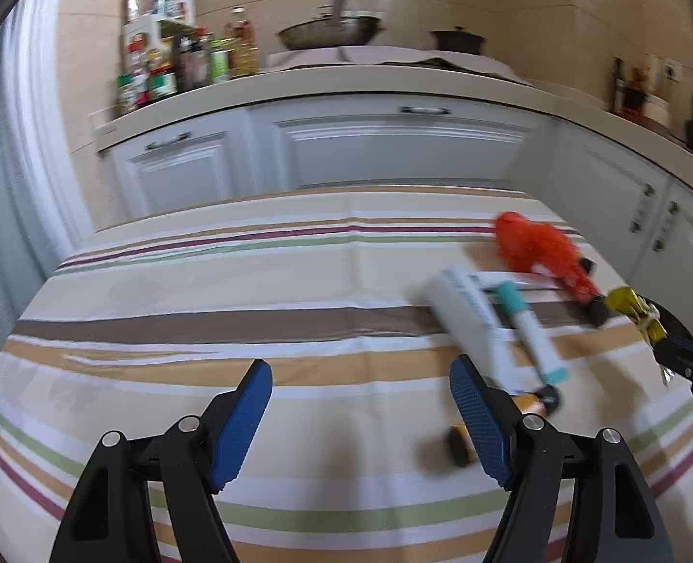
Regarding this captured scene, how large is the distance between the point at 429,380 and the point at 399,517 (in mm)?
84

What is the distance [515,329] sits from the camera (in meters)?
0.191

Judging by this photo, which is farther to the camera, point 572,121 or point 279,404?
point 572,121

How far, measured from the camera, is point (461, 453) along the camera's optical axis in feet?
0.382

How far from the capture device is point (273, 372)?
177 millimetres

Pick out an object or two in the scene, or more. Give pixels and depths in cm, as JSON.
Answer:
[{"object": "wok", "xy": [332, 35], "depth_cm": 59.6}]

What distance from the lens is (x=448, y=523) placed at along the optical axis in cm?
10.0

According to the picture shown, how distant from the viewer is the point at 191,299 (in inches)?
9.17

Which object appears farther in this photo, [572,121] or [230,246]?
[572,121]

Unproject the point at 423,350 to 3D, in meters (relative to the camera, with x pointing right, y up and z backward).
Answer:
(0.049, -0.045, -0.185)

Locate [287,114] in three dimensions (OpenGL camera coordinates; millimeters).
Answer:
(-133, 365, -570)

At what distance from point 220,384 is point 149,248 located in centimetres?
24.6

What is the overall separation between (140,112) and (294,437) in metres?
0.735

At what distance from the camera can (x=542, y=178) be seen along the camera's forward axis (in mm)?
714

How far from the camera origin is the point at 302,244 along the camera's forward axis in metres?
0.291

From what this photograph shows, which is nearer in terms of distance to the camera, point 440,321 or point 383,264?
point 440,321

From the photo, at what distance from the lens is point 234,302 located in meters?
0.229

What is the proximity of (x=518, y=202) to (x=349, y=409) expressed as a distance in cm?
37.1
